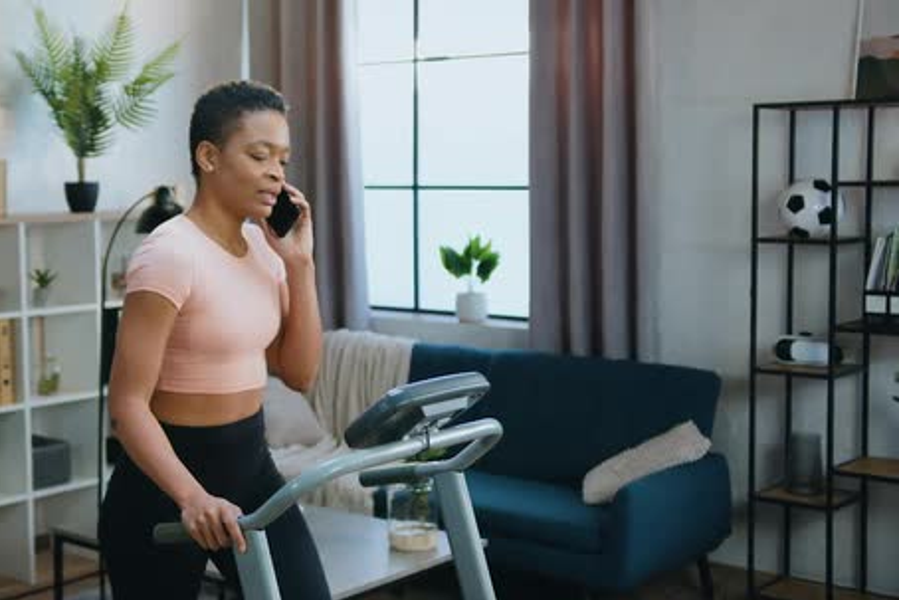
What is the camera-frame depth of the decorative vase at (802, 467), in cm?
451.2
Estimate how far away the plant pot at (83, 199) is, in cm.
519.9
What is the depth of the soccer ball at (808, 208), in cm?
446.1
